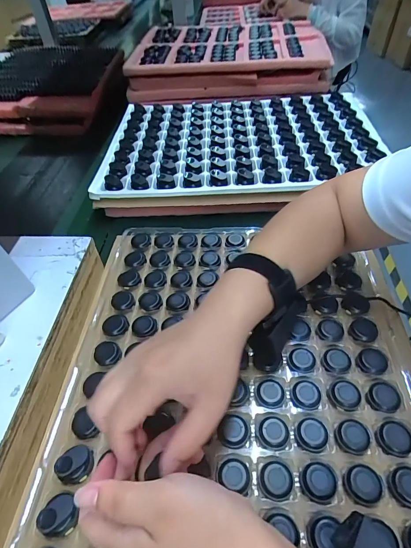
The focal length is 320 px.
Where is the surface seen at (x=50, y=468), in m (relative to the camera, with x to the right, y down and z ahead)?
(-0.143, 0.179, 0.293)

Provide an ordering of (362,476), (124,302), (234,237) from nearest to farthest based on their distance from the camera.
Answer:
1. (362,476)
2. (124,302)
3. (234,237)

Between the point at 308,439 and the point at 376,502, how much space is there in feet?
0.215

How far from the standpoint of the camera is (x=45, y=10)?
3.479 ft

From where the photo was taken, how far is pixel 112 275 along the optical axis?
453 millimetres

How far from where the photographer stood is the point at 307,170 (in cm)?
51.7

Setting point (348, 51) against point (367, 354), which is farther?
point (348, 51)

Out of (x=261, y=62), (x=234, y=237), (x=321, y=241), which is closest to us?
(x=321, y=241)

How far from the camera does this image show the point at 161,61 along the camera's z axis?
0.749 metres

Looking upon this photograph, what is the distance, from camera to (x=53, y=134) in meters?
0.800

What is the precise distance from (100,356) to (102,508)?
180 millimetres

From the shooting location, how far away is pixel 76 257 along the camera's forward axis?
1.313ft

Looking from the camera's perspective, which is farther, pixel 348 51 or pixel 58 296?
pixel 348 51

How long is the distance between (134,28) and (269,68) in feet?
3.340

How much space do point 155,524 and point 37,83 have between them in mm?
1056

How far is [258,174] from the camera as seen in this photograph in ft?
1.713

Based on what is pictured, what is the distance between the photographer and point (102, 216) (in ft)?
1.813

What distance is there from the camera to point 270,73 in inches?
28.16

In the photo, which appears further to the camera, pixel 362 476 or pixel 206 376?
pixel 362 476

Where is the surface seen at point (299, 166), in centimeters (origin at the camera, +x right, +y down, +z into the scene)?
(15.6, -17.9, 52.9)

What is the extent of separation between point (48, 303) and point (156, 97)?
0.639 meters

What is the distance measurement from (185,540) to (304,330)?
24.0 centimetres

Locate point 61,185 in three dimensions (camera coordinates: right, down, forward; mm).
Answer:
(-287, -177, 638)
